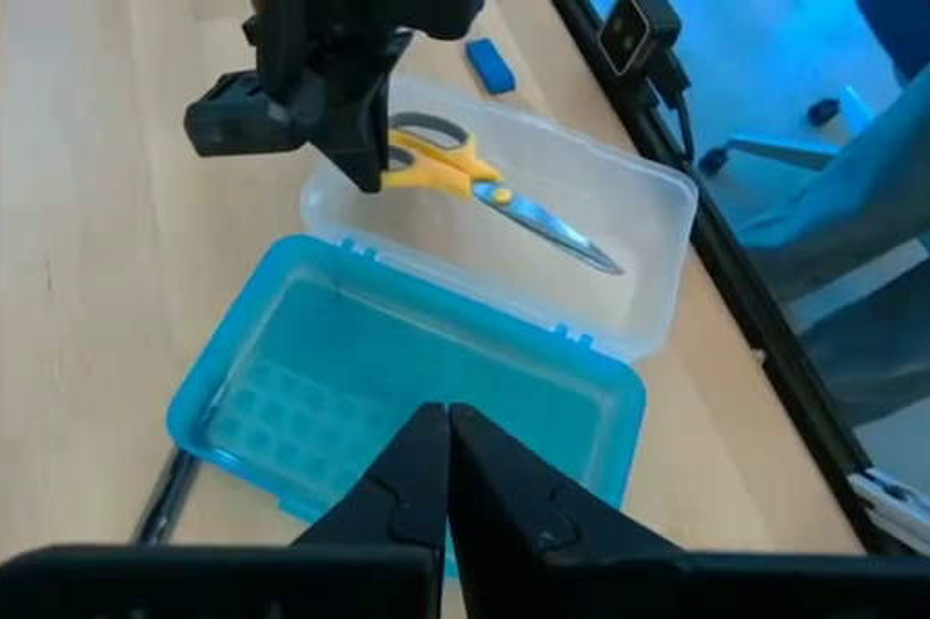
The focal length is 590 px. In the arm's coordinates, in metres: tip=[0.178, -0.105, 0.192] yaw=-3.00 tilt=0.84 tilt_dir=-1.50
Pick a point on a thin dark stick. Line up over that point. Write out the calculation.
Thin dark stick: pixel (160, 500)
Where the gripper would land: (384, 564)
Error right in the picture ≈ -0.113 m
Error up in the picture ≈ 0.030 m
Picture right, in the arm's axes = (cos(yaw), sin(yaw)) = (cos(-3.00), sin(-3.00)) = (-0.990, -0.141)
Picture up, in the arm's axes = (-sin(yaw), cos(yaw)) = (0.141, -0.990)
Move = error right * picture right + error up * picture up = -0.113 * (-0.990, -0.141) + 0.030 * (0.141, -0.990) = (0.116, -0.014) m
New position = tip + move = (0.178, -0.105) + (0.116, -0.014) = (0.294, -0.119) m
Length of the move = sqrt(0.116^2 + (-0.014)^2) = 0.117 m
Lined up before the move (within 0.02 m)? 0.117 >= 0.02, so no
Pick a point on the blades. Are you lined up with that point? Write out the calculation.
Blades: pixel (560, 229)
Where the gripper would land: (384, 564)
Error right in the picture ≈ 0.102 m
Error up in the picture ≈ 0.183 m
Picture right, in the arm's axes = (cos(yaw), sin(yaw)) = (cos(-3.00), sin(-3.00)) = (-0.990, -0.141)
Picture up, in the arm's axes = (-sin(yaw), cos(yaw)) = (0.141, -0.990)
Move = error right * picture right + error up * picture up = 0.102 * (-0.990, -0.141) + 0.183 * (0.141, -0.990) = (-0.075, -0.196) m
New position = tip + move = (0.178, -0.105) + (-0.075, -0.196) = (0.103, -0.301) m
Length of the move = sqrt((-0.075)^2 + (-0.196)^2) = 0.210 m
Lined up (within 0.02 m)? 0.210 >= 0.02, so no
